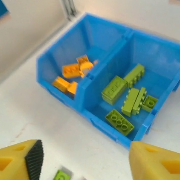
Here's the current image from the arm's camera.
Depth-wise, along the approach, the lime green bricks at pixel 131,100 lies in front of the fingers by 10.8 inches.
Laterally, the lime green bricks at pixel 131,100 lies away from the gripper tips by 4.3 inches to the right.
Measured at the fingertips, my distance to the orange-yellow bricks at pixel 71,73 is 15.7 inches.
